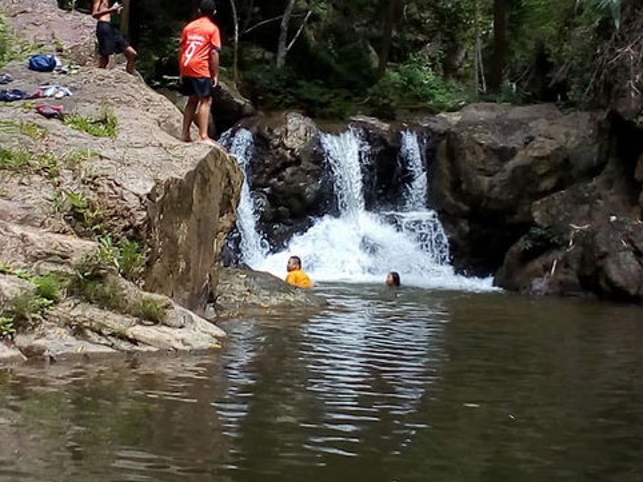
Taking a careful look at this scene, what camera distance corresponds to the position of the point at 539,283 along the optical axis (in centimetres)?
1864

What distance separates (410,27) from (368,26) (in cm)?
429

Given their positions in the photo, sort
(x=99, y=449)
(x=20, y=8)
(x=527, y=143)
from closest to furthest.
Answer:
(x=99, y=449), (x=20, y=8), (x=527, y=143)

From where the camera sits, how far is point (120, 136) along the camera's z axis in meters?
11.3

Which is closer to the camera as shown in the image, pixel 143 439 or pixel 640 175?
pixel 143 439

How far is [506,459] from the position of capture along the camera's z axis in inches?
220

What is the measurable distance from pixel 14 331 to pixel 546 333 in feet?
20.7

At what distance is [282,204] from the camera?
68.3 ft

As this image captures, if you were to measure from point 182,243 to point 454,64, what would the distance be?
26.5 m

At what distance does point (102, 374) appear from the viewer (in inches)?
292

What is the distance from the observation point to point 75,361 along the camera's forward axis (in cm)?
789

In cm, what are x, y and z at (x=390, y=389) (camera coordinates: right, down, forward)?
(52, 112, 755)

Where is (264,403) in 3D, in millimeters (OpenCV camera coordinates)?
(-381, 1094, 6747)

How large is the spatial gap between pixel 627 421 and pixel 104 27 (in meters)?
9.70

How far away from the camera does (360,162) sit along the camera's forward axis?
71.1 feet

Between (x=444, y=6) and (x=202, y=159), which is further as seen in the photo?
(x=444, y=6)

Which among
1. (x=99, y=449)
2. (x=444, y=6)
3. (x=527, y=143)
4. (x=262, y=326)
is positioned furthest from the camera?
(x=444, y=6)

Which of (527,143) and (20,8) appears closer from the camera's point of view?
(20,8)

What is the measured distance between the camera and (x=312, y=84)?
23864mm

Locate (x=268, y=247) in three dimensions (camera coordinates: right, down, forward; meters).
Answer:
(-1.08, 0.14, 20.52)

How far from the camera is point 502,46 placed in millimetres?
26386

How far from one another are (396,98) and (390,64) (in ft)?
22.6

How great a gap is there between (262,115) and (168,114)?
868 cm
